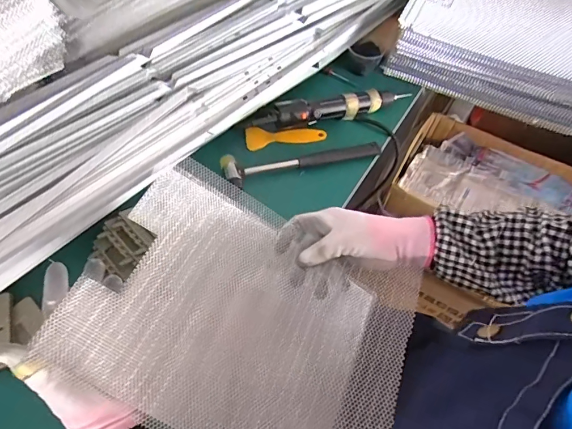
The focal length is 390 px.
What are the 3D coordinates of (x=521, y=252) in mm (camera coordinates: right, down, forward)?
(252, 41, 425)

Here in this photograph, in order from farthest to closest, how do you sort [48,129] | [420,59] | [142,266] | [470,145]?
1. [470,145]
2. [420,59]
3. [48,129]
4. [142,266]

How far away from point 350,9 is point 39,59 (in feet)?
1.666

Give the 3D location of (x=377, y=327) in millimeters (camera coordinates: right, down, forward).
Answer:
(103, 129, 444)

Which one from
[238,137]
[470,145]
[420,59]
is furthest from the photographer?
[470,145]

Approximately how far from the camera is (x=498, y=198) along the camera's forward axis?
78.1cm

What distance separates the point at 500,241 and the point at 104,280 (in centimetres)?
42.6

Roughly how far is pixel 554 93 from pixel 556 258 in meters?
0.338

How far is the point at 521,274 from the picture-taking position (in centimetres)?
43.2

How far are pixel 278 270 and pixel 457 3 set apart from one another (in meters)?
0.643

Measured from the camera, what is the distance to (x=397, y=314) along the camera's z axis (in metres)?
0.447

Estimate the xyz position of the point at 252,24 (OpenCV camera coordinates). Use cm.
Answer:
(-5.4, -30.4, 61.5)

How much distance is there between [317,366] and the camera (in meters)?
0.435

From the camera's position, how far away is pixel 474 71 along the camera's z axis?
0.639m

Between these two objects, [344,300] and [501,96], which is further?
[501,96]

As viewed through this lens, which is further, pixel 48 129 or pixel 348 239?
pixel 48 129

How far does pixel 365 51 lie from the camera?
0.683 metres

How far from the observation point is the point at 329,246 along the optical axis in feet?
1.469

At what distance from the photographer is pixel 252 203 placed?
0.455 meters

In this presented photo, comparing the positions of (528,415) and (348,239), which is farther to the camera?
(348,239)

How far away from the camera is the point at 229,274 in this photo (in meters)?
0.461

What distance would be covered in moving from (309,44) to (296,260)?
386 mm

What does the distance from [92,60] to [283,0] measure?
32.0 centimetres
